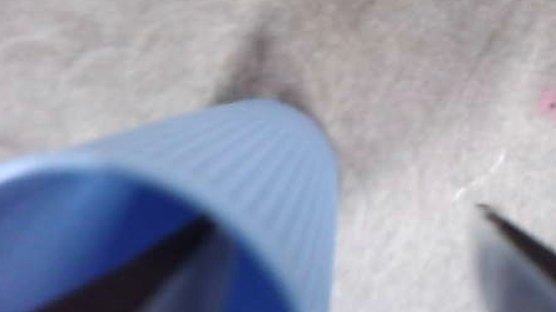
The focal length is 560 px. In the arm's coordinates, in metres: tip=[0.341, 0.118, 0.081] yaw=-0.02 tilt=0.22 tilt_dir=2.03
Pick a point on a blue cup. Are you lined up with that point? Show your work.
Blue cup: at (62, 231)
Going straight down, the gripper lands at: (380, 149)
Gap right in the picture ≈ -0.072 m
Gap up in the picture ≈ -0.005 m
Picture right, in the arm's axes = (cos(yaw), sin(yaw)) = (cos(-0.02), sin(-0.02)) = (1.000, -0.020)
Picture up, in the arm's axes = (-sin(yaw), cos(yaw)) = (0.020, 1.000)
Move = gap right × picture right + gap up × picture up = -0.072 × (1.000, -0.020) + (-0.005) × (0.020, 1.000) = (-0.072, -0.004) m
New position = tip + move = (0.341, 0.118) + (-0.072, -0.004) = (0.269, 0.114) m
Distance to move = √((-0.072)² + (-0.004)²) = 0.072 m
Lined up (within 0.02 m)? 0.072 ≥ 0.02, so no
